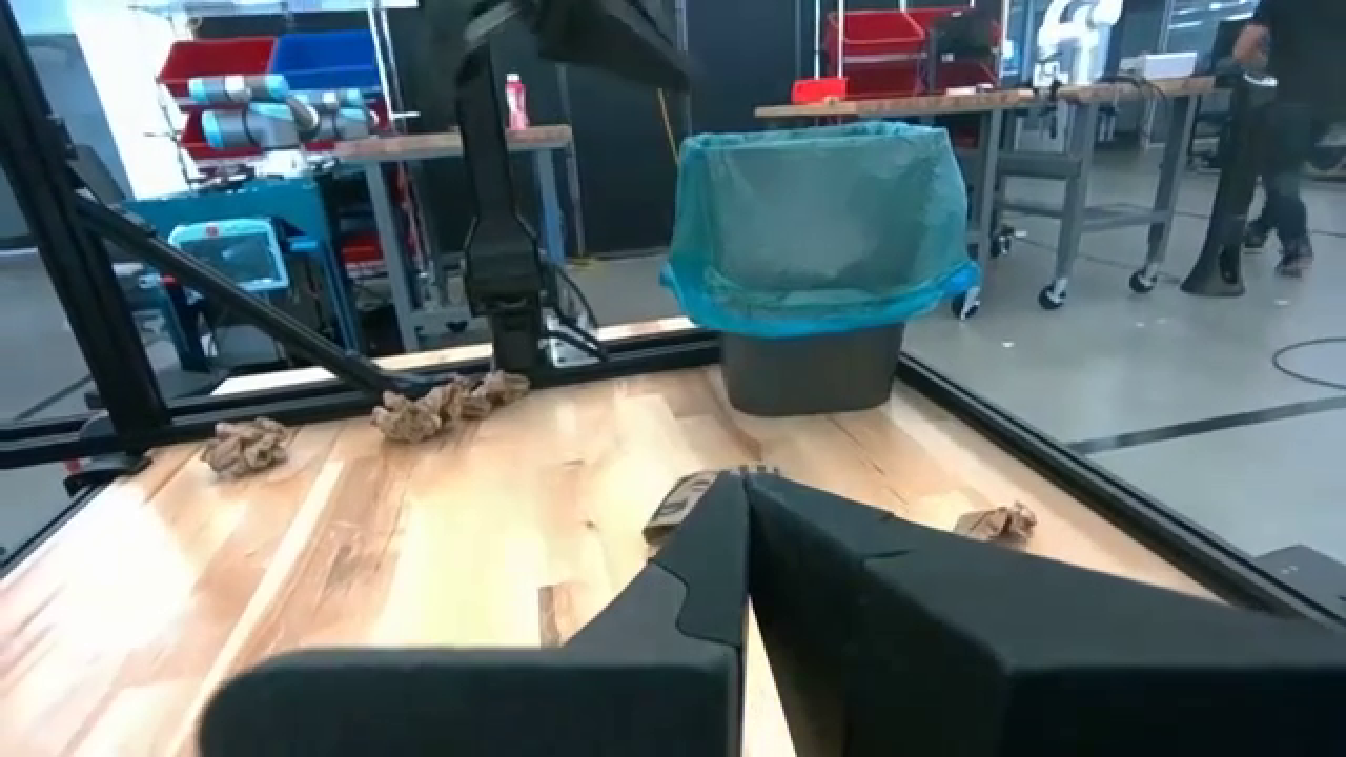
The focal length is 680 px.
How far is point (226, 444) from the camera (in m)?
0.59
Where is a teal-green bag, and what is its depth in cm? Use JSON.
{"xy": [819, 211], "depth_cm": 52.6}
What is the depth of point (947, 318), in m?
3.16
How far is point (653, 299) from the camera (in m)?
3.50
